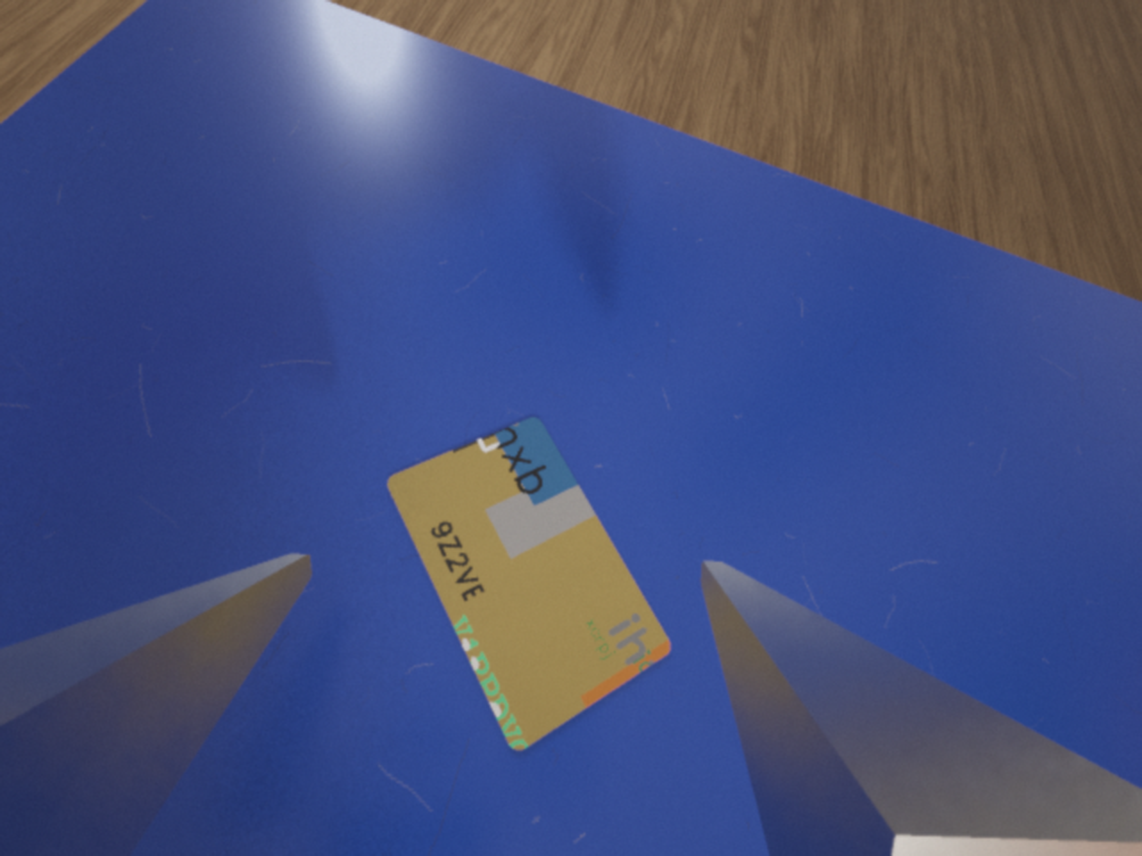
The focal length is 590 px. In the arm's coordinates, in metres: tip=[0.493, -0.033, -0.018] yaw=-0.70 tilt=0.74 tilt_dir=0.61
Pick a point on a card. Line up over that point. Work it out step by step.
Card: at (527, 578)
Where the gripper would land if lowered straight down: (488, 601)
Gap right in the picture ≈ 0.011 m
Gap up in the picture ≈ 0.008 m
Picture right, in the arm's axes = (cos(yaw), sin(yaw)) = (cos(-0.70), sin(-0.70)) = (0.765, -0.644)
Picture up, in the arm's axes = (-sin(yaw), cos(yaw)) = (0.644, 0.765)
Move = gap right × picture right + gap up × picture up = 0.011 × (0.765, -0.644) + 0.008 × (0.644, 0.765) = (0.014, -0.001) m
Target = tip + move = (0.493, -0.033) + (0.014, -0.001) = (0.507, -0.034) m
Distance to move = √(0.014² + (-0.001)²) = 0.014 m
Lined up before the move (within 0.02 m)? 0.014 < 0.02, so yes
